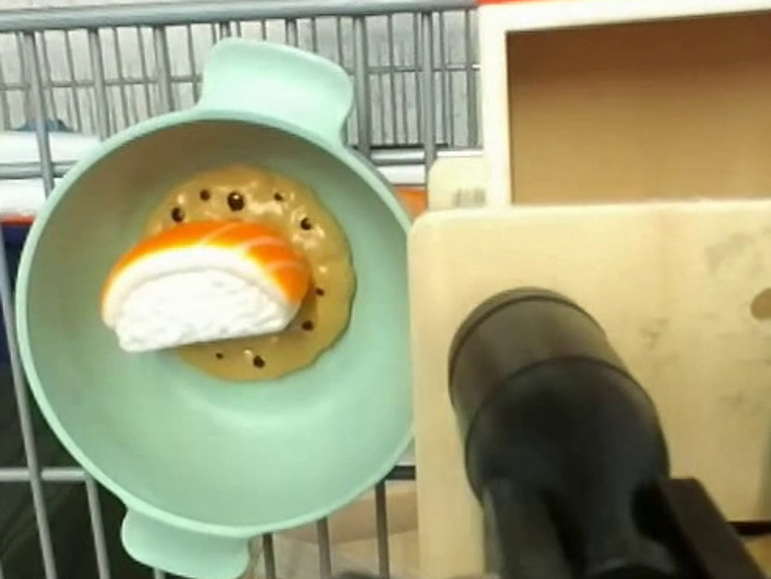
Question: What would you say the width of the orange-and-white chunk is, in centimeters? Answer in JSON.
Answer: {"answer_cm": 3.3}

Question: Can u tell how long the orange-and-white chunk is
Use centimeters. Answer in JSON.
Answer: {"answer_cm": 5.9}

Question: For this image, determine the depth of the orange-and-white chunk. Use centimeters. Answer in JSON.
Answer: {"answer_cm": 31.4}

